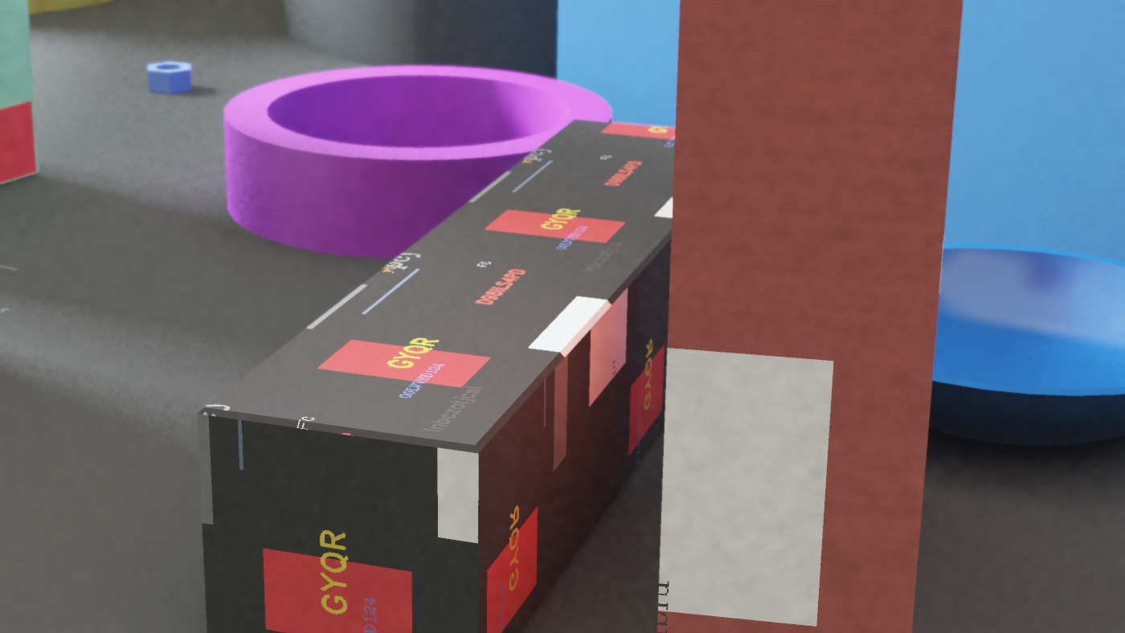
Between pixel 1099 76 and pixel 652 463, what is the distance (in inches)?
5.75

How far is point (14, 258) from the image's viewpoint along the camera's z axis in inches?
19.01

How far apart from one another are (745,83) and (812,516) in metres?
0.058

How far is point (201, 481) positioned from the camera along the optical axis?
300 mm

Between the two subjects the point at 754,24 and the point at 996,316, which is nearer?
the point at 754,24

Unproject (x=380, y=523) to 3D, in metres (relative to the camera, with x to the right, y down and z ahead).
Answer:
(-0.026, 0.029, 0.293)

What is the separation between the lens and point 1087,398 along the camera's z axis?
0.360 meters

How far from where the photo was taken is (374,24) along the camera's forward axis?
67.2 centimetres

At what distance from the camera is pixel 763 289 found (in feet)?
0.868

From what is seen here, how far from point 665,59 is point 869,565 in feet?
0.935

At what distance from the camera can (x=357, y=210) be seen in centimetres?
48.4

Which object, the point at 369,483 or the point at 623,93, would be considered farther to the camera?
the point at 623,93

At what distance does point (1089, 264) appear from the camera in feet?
1.417

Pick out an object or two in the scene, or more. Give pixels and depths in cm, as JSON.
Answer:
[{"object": "box", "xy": [452, 409], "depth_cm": 29.7}]

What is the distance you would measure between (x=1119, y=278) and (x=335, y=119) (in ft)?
0.724

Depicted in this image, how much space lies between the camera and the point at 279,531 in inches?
11.74

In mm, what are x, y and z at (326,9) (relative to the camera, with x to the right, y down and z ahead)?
(-77, -101, 685)

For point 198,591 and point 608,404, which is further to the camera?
point 608,404
